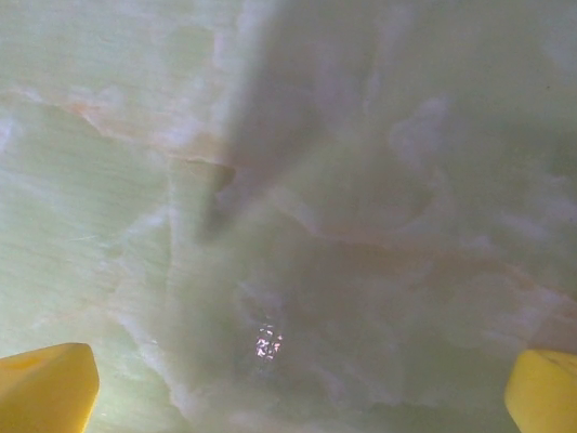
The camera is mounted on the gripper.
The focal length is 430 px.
Pixel column 69, row 139 is at a depth of eleven centimetres.
Measured in 3D, the distance from pixel column 393, row 172 to pixel column 145, row 86 is six centimetres.
distance from pixel column 390, row 15 to pixel column 69, row 139 is roughly eight centimetres
The distance between the lens and pixel column 480, row 274 is nine centimetres.
Pixel column 480, row 274 and pixel column 467, row 28 sit about five centimetres from each other.
Along the camera's viewing axis, pixel column 393, row 172 is nine centimetres out.
Pixel column 467, row 28 appears at a camera distance of eight centimetres.
From the lens, pixel column 145, row 86 is about ten centimetres away.
